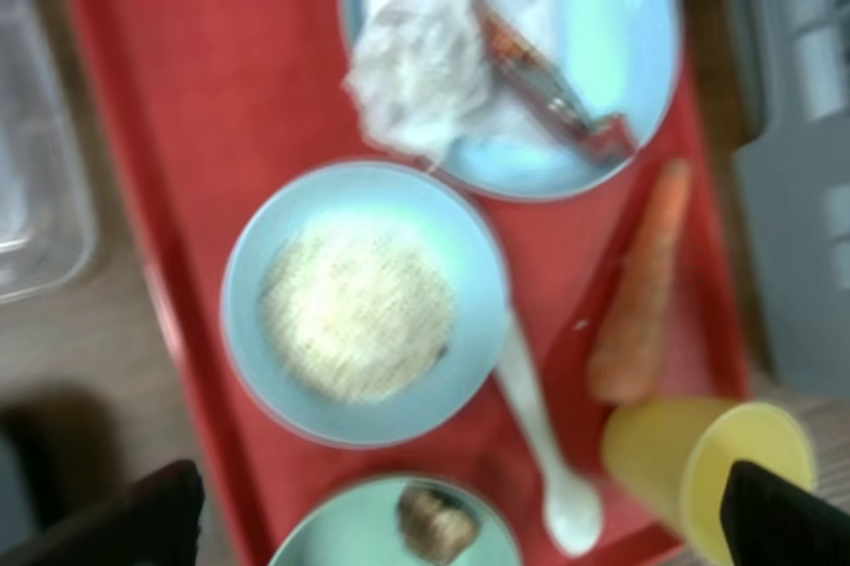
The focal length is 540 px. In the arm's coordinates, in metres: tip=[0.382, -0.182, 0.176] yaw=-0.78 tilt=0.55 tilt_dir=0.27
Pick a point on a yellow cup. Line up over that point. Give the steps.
Yellow cup: at (676, 441)
Where the gripper would land: (365, 373)
Gap right in the image ~ 0.133 m
Gap up in the image ~ -0.028 m
Image right, in the arm's axes = (cos(yaw), sin(yaw)) = (cos(-0.78), sin(-0.78)) = (0.711, -0.703)
Image up, in the arm's axes = (-sin(yaw), cos(yaw)) = (0.703, 0.711)
Move = gap right * image right + gap up * image up = 0.133 * (0.711, -0.703) + (-0.028) * (0.703, 0.711) = (0.075, -0.113) m
Target = tip + move = (0.382, -0.182) + (0.075, -0.113) = (0.457, -0.295) m
Distance to move = sqrt(0.075**2 + (-0.113)**2) = 0.136 m
Lined up before the move (within 0.02 m)? 0.136 >= 0.02, so no
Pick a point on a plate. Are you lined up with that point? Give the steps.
Plate: at (380, 190)
Where the gripper would land: (365, 373)
Gap right in the image ~ 0.003 m
Gap up in the image ~ 0.083 m
Image right, in the arm's axes = (cos(yaw), sin(yaw)) = (cos(-0.78), sin(-0.78)) = (0.711, -0.703)
Image up, in the arm's axes = (-sin(yaw), cos(yaw)) = (0.703, 0.711)
Move = gap right * image right + gap up * image up = 0.003 * (0.711, -0.703) + 0.083 * (0.703, 0.711) = (0.060, 0.057) m
Target = tip + move = (0.382, -0.182) + (0.060, 0.057) = (0.442, -0.125) m
Distance to move = sqrt(0.060**2 + 0.057**2) = 0.083 m
Lined up (within 0.02 m)? 0.083 >= 0.02, so no
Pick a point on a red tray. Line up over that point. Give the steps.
Red tray: at (216, 71)
Where the gripper would land: (365, 373)
Gap right in the image ~ -0.070 m
Gap up in the image ~ 0.139 m
Image right, in the arm's axes = (cos(yaw), sin(yaw)) = (cos(-0.78), sin(-0.78)) = (0.711, -0.703)
Image up, in the arm's axes = (-sin(yaw), cos(yaw)) = (0.703, 0.711)
Move = gap right * image right + gap up * image up = -0.070 * (0.711, -0.703) + 0.139 * (0.703, 0.711) = (0.048, 0.148) m
Target = tip + move = (0.382, -0.182) + (0.048, 0.148) = (0.430, -0.034) m
Distance to move = sqrt(0.048**2 + 0.148**2) = 0.156 m
Lined up before the move (within 0.02 m)? 0.156 >= 0.02, so no
